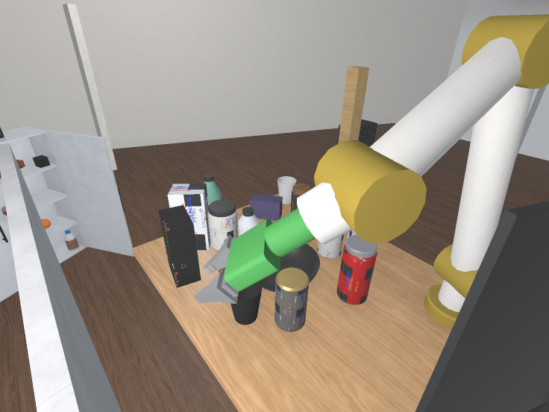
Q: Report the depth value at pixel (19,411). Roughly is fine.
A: About 1.27 m from the camera.
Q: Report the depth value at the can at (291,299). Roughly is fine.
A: About 0.59 m from the camera.
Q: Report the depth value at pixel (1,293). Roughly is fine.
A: About 1.74 m from the camera.
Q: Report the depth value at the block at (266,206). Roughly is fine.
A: About 0.99 m from the camera.
